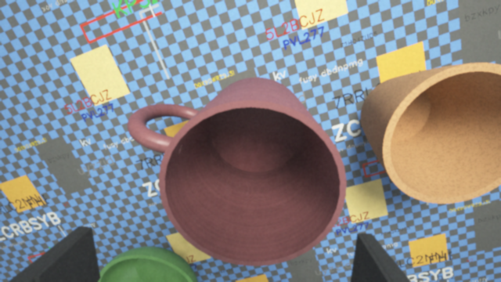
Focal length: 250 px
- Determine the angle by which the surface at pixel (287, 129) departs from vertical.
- approximately 90°
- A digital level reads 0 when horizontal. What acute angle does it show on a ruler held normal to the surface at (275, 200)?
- approximately 0°
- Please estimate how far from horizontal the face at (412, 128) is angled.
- approximately 0°
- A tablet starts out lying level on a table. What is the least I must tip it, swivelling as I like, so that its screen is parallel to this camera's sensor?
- approximately 19°
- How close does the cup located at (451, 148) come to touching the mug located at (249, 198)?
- approximately 34 mm
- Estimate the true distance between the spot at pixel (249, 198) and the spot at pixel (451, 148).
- approximately 160 mm
